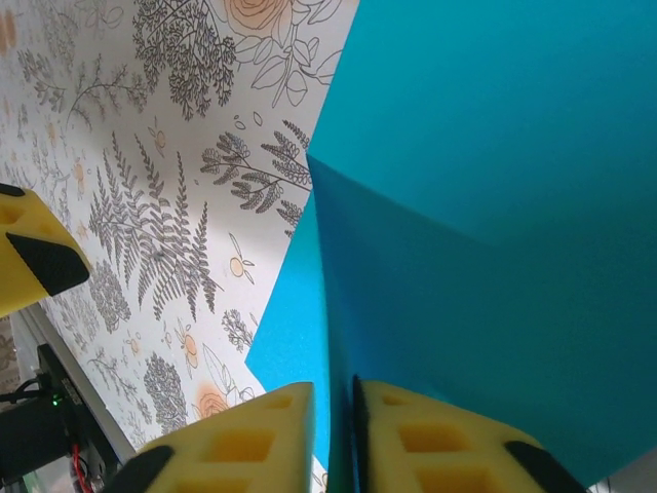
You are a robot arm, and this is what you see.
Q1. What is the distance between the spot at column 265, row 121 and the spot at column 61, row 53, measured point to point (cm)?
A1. Just about 20.9 centimetres.

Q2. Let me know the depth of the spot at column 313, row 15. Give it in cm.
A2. The spot at column 313, row 15 sits about 11.0 centimetres away.

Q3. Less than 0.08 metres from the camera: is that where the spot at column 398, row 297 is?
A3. no

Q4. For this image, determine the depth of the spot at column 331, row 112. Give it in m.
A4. 0.111 metres or so.

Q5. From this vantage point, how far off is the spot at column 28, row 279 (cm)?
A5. Approximately 14.3 centimetres.

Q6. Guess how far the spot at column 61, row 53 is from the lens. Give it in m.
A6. 0.252 metres from the camera.

